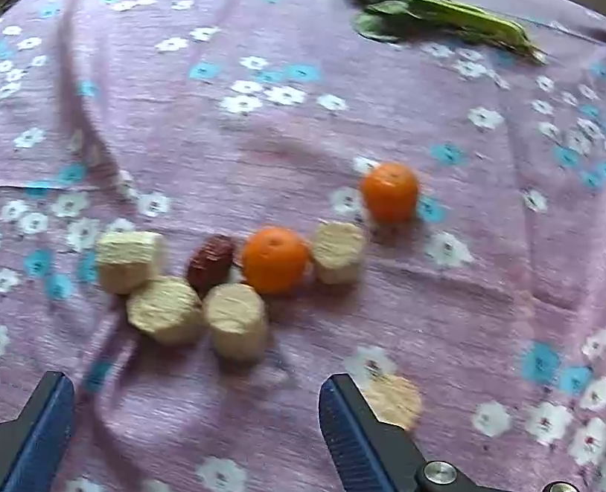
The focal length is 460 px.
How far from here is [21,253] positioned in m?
0.25

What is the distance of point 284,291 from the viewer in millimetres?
224

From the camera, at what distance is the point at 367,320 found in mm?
229

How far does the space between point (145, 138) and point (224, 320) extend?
16.9cm

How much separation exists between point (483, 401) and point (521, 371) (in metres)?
0.03

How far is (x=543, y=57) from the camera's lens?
1.223 ft

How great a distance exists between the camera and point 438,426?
7.89 inches

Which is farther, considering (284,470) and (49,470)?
(284,470)

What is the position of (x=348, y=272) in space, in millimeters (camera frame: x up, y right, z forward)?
(-13, 23, 228)

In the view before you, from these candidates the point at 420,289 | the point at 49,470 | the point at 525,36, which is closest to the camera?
the point at 49,470

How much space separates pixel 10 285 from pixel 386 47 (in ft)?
1.13

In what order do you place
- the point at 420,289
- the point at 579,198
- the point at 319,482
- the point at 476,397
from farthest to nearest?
1. the point at 579,198
2. the point at 420,289
3. the point at 476,397
4. the point at 319,482

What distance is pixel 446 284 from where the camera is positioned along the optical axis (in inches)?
9.48

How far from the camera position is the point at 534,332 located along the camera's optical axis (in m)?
0.23

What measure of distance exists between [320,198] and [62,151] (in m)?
0.19

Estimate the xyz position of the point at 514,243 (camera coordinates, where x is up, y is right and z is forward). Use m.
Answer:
(0.002, 0.130, 0.257)

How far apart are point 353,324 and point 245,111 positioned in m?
0.17

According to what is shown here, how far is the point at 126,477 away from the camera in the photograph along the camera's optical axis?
178 millimetres

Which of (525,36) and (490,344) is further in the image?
(525,36)

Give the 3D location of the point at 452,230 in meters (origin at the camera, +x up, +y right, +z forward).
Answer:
(0.009, 0.089, 0.260)

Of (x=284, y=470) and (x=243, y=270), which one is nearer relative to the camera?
(x=284, y=470)

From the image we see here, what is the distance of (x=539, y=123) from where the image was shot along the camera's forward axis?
320mm

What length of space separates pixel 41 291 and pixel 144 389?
0.306ft
